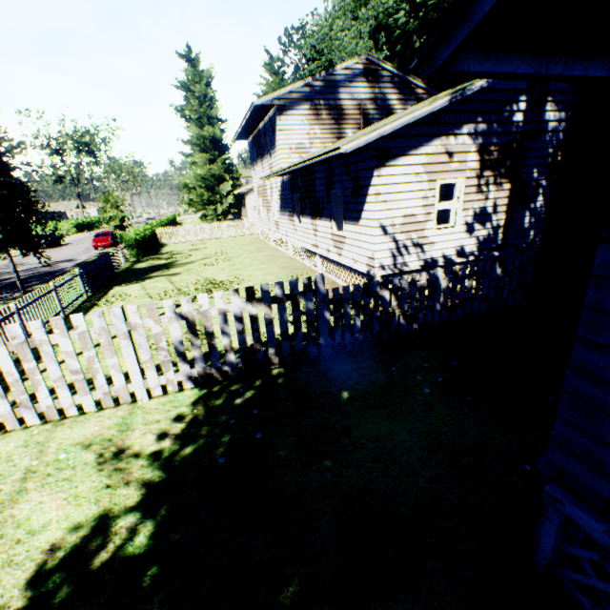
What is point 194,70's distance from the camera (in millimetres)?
47062

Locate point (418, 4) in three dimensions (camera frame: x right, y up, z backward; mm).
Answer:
(7720, 20381, -20672)

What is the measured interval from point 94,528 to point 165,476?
0.88 metres

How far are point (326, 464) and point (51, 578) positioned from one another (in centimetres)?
316

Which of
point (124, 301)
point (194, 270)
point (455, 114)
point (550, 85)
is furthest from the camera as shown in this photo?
point (194, 270)

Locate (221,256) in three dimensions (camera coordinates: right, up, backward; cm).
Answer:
(-566, 327, -2070)

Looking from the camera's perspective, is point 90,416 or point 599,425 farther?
point 90,416

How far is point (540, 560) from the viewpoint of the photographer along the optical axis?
286cm

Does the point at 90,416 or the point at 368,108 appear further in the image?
the point at 368,108

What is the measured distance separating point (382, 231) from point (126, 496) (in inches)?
327

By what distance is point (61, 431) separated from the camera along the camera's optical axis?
529 cm

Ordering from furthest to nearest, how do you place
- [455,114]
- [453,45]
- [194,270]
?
[194,270], [455,114], [453,45]

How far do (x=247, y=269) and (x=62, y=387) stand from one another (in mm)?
11624

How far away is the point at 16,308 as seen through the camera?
8.55 m

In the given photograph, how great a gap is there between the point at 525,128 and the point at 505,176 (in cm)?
148

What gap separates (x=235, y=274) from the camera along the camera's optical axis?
15547 mm

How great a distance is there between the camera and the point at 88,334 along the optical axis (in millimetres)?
5195

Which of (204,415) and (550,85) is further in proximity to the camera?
(550,85)

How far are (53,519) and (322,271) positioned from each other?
38.5 feet

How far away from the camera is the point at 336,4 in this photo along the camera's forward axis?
26.9 m

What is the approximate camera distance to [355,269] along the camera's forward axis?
1075 centimetres

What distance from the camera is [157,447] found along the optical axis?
4758mm

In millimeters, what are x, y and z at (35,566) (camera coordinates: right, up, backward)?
(-2892, -2810, -3275)
